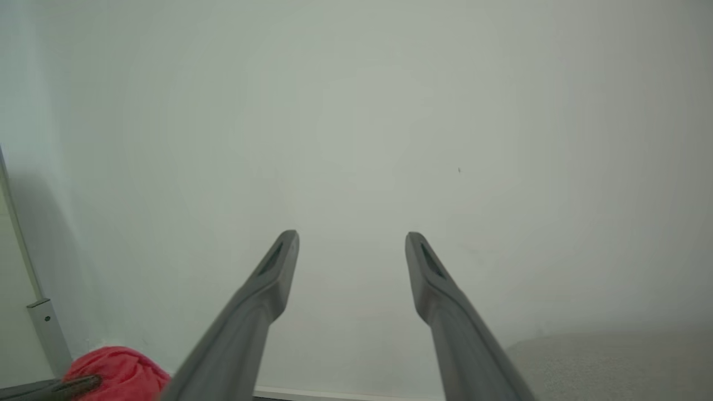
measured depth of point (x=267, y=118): 557 mm
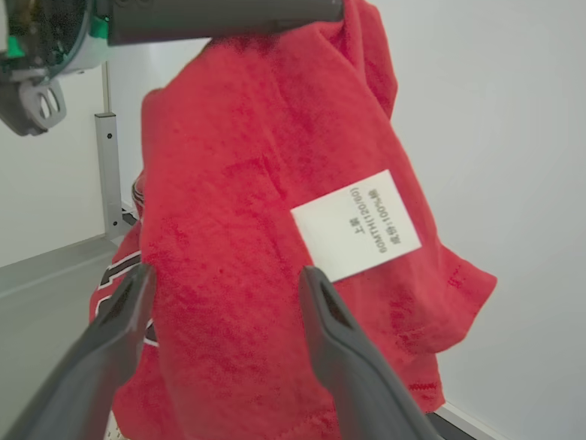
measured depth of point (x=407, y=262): 131 mm
